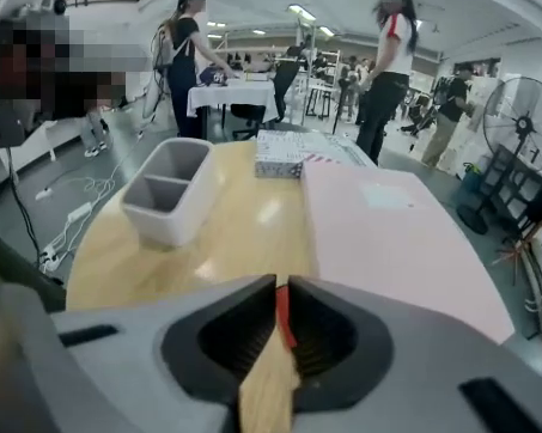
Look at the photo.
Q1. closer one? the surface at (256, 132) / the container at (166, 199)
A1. The container at (166, 199).

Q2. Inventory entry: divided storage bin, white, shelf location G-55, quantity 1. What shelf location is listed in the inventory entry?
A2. G-55

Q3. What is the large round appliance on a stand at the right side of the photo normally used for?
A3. It is a fan, used to move air and cool a room.

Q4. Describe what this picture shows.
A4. A gripper's view of a light wooden table holding a white divided container, a patterned box and a flat pink item, in a busy workshop-like room with people in the background.

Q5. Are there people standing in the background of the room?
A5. Yes, there are.

